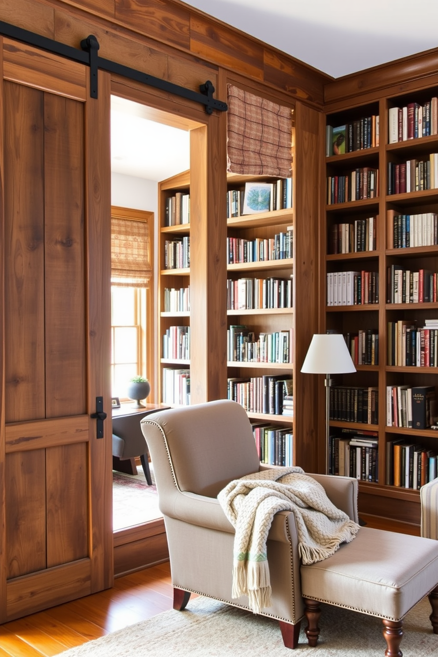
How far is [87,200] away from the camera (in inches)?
122

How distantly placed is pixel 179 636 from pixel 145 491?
2.19 metres

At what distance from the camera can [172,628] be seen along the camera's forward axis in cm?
270

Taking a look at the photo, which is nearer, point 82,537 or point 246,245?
point 82,537

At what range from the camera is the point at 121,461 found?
17.6 feet

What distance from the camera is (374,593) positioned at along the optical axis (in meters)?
2.32

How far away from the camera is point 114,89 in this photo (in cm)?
319

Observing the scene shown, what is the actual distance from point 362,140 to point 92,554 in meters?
3.21

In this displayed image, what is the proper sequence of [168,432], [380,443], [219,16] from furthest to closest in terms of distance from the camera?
[380,443] > [219,16] > [168,432]

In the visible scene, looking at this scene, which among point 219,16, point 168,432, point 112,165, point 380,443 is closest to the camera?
point 168,432

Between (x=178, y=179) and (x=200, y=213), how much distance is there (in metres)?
2.13

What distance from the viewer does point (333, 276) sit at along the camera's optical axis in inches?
178

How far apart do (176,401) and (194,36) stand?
307 cm

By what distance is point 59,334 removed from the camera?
298 cm

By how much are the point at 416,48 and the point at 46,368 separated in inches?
119

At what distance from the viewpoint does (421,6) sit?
11.1 ft

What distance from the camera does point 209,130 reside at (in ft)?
12.2

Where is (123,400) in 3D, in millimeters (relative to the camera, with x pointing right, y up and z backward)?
(-913, -686, -5957)

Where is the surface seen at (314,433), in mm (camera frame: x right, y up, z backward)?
(692, -763, -4535)

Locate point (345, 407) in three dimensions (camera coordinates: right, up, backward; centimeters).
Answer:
(91, -57, -448)

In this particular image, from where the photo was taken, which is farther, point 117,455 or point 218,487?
point 117,455

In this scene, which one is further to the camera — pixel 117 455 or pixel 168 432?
pixel 117 455

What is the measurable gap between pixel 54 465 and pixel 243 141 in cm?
227
